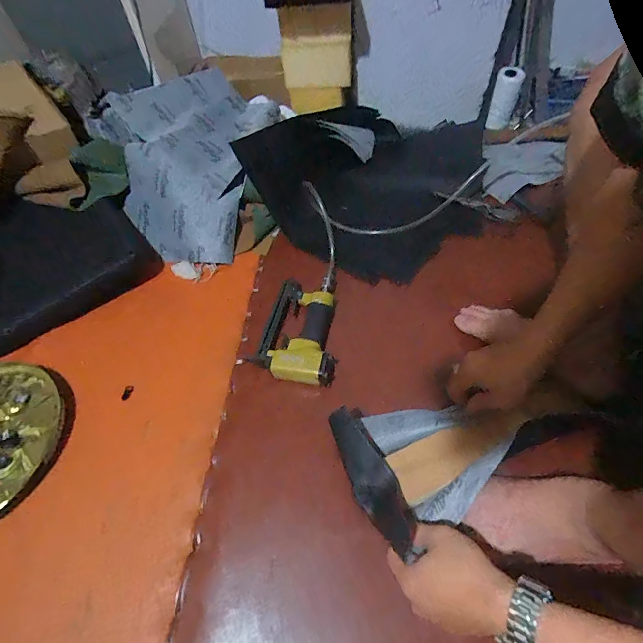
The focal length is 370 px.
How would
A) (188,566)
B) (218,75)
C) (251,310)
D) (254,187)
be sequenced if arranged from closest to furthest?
(188,566) → (251,310) → (254,187) → (218,75)

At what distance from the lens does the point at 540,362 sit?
451 millimetres

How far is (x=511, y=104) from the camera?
92.2 centimetres

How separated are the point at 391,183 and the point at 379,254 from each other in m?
0.312

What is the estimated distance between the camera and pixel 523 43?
2.746 feet

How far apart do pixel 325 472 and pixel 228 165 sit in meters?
0.627

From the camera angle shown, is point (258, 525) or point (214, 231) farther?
point (214, 231)

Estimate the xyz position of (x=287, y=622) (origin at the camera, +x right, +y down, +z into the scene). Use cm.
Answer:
(-3.8, 33.7, 41.1)

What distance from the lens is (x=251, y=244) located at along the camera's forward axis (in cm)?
77.4

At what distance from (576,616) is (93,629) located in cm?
47.9

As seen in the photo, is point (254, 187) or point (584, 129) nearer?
point (584, 129)

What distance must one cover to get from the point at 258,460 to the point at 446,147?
2.811 feet

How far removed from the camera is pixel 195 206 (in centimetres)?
75.0

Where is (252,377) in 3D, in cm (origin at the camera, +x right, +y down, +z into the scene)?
(-11.3, 9.2, 60.4)

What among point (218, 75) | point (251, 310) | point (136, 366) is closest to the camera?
point (136, 366)

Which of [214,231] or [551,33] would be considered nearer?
[214,231]

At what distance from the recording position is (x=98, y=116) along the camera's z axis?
0.840 meters

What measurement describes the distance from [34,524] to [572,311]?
0.716 m

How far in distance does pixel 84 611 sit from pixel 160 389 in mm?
290

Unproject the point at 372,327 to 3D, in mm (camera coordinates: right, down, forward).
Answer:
(93, 11, 665)

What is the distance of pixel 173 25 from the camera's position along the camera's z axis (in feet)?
2.950

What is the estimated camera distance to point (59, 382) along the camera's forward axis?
0.583m

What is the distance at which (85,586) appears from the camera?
43.1cm
